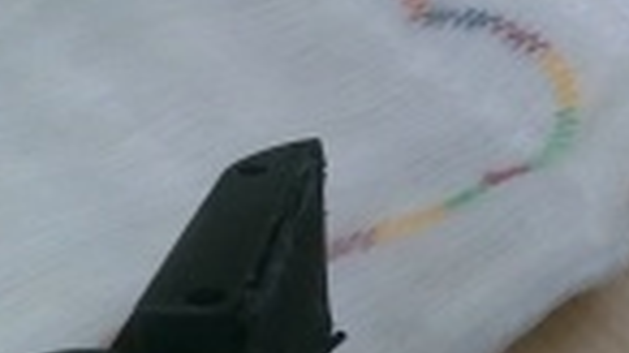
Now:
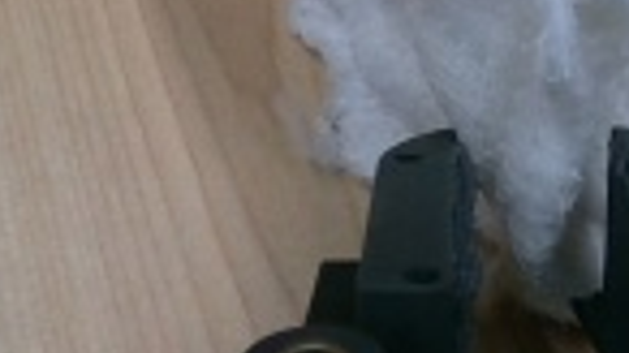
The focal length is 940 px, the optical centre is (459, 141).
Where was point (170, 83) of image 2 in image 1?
out of view
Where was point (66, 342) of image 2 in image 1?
out of view
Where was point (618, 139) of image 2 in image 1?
on the gripper
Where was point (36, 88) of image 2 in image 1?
out of view
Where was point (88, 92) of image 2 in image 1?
out of view
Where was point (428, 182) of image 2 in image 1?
on the gripper
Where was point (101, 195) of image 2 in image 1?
out of view
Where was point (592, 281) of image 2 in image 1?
on the gripper
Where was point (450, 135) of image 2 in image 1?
on the gripper
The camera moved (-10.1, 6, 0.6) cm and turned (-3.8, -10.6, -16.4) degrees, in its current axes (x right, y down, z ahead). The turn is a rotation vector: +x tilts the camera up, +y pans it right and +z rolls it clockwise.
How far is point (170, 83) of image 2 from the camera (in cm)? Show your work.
In image 1: out of view, so can't triangulate
Depth ≈ 12.6 cm
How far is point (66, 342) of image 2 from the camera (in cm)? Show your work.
In image 1: out of view, so can't triangulate
Depth ≈ 11.0 cm
